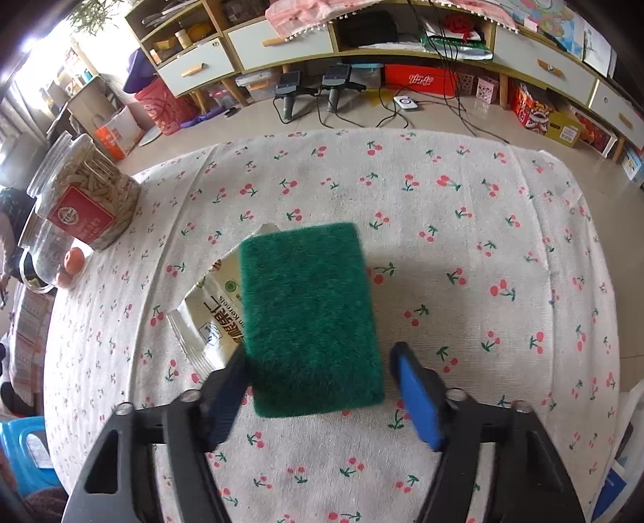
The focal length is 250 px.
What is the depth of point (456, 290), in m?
0.13
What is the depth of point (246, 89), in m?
0.79
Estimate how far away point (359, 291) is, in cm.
10.8
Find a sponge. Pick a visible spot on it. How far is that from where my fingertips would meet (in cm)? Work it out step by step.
Where the fingertips would meet: pixel (325, 351), depth ≈ 12.9 cm
Sponge: pixel (309, 331), depth ≈ 10.2 cm
Forward = object depth - fingertip depth = 10.2 - 12.9 = -2.7 cm
Right of the fingertips ≈ -0.7 cm
Down from the fingertips ≈ -1.7 cm
Distance = √(forward² + right² + down²) = √((-2.7)² + (-0.7)² + (-1.7)²) = 3.3 cm
